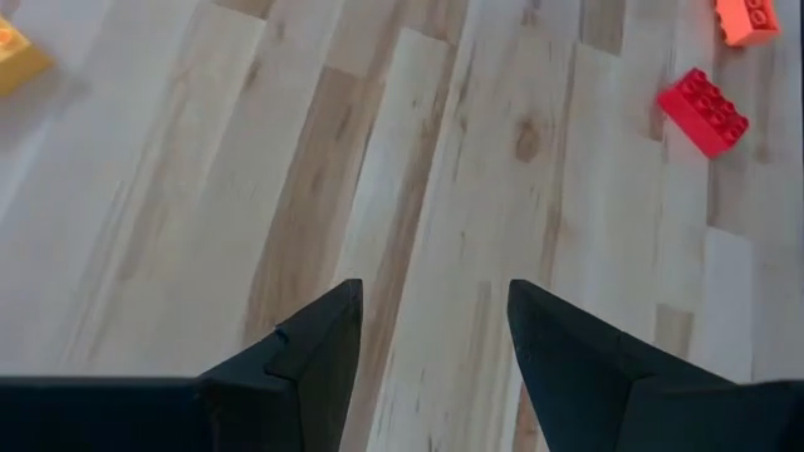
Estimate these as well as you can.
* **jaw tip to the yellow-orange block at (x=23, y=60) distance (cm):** 28
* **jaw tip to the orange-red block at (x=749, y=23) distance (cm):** 41
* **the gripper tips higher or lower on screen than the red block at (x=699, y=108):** lower
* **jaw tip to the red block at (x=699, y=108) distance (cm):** 32
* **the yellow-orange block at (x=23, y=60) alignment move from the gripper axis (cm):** left by 23, up by 7
